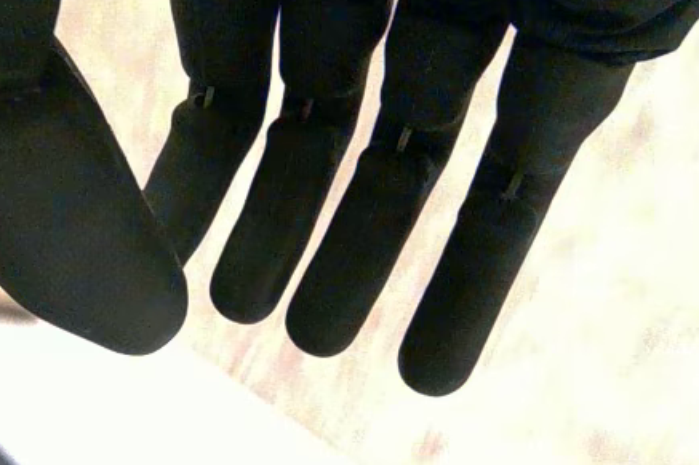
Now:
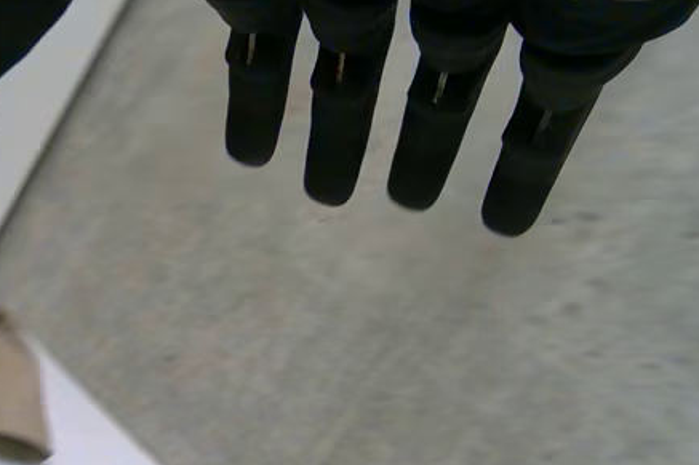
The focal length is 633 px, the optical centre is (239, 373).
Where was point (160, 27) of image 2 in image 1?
out of view
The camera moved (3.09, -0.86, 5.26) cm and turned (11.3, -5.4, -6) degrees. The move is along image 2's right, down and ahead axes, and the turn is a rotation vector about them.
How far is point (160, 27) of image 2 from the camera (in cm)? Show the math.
Match in image 1: out of view, so can't triangulate
Depth by eye ≈ 79.4 cm
